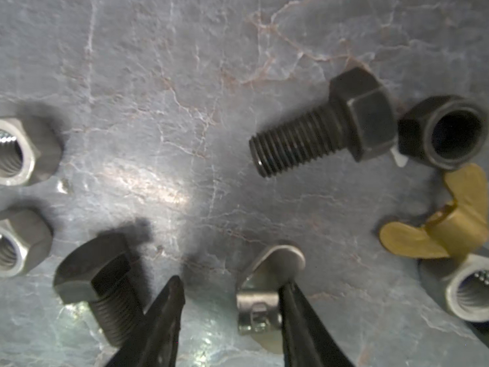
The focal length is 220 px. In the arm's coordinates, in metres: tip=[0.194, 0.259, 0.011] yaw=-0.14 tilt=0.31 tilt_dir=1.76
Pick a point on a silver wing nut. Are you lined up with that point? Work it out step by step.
Silver wing nut: pixel (260, 290)
Going straight down, the gripper lands at: (226, 282)
Offset right in the image ≈ 0.015 m
Offset up in the image ≈ 0.003 m
Image right, in the arm's axes = (cos(yaw), sin(yaw)) = (cos(-0.14), sin(-0.14)) = (0.990, -0.140)
Image up, in the arm's axes = (-sin(yaw), cos(yaw)) = (0.140, 0.990)
Move = offset right * image right + offset up * image up = 0.015 * (0.990, -0.140) + 0.003 * (0.140, 0.990) = (0.015, 0.001) m
New position = tip + move = (0.194, 0.259) + (0.015, 0.001) = (0.209, 0.260) m
Length of the move = sqrt(0.015^2 + 0.001^2) = 0.015 m
Lined up (within 0.02 m)? 0.015 < 0.02, so yes
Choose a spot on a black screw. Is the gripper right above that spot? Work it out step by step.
Black screw: pixel (99, 290)
Going straight down, the gripper lands at: (226, 282)
Offset right in the image ≈ -0.042 m
Offset up in the image ≈ 0.011 m, after correcting for the viewing angle (in raw pixels, the point is below the landing spot)
Image right, in the arm's axes = (cos(yaw), sin(yaw)) = (cos(-0.14), sin(-0.14)) = (0.990, -0.140)
Image up, in the arm's axes = (-sin(yaw), cos(yaw)) = (0.140, 0.990)
Move = offset right * image right + offset up * image up = -0.042 * (0.990, -0.140) + 0.011 * (0.140, 0.990) = (-0.040, 0.017) m
New position = tip + move = (0.194, 0.259) + (-0.040, 0.017) = (0.154, 0.276) m
Length of the move = sqrt((-0.040)^2 + 0.017^2) = 0.043 m
Lined up (within 0.02 m)? 0.043 >= 0.02, so no
